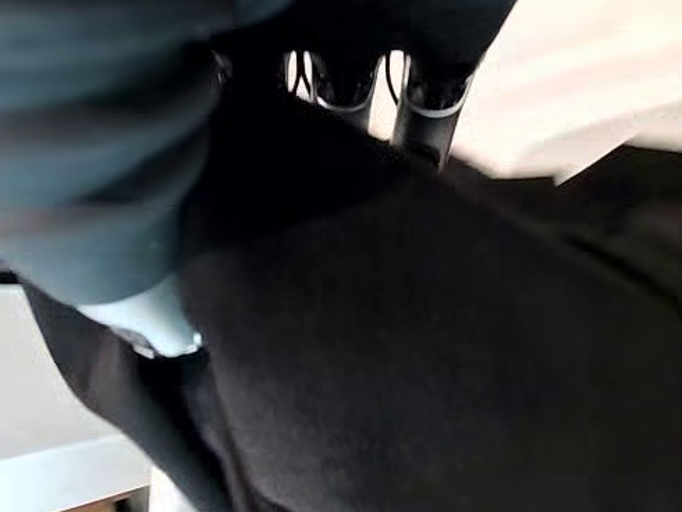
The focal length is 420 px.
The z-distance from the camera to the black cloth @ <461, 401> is 7.0 cm.
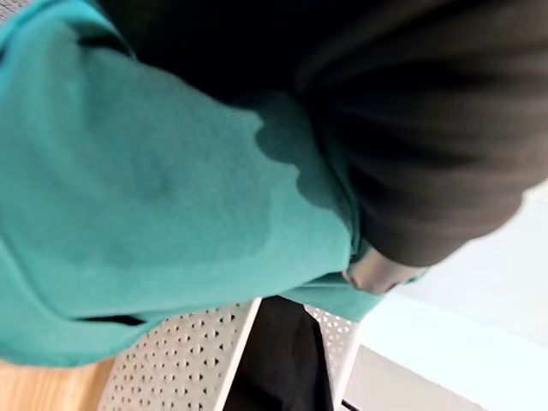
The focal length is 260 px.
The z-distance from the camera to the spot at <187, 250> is 6.5 cm.
